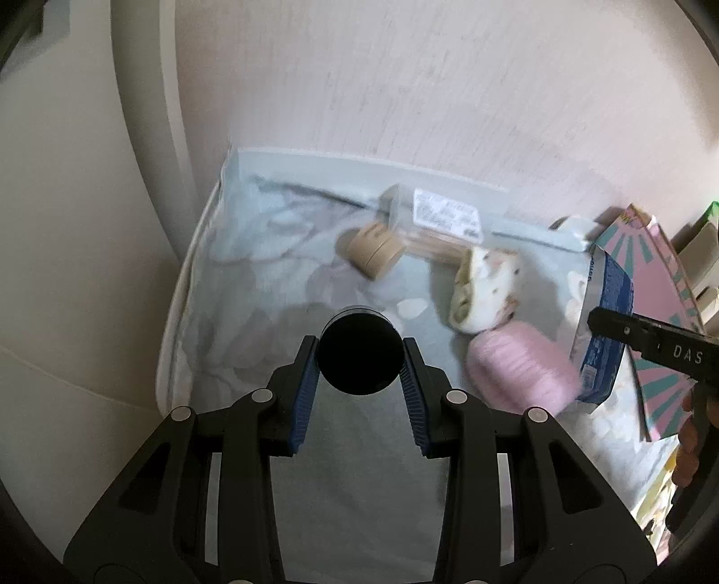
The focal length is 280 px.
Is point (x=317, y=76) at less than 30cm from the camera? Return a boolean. True
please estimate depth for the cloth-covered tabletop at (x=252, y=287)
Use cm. 20.0cm
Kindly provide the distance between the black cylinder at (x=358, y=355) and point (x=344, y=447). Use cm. 8.6cm
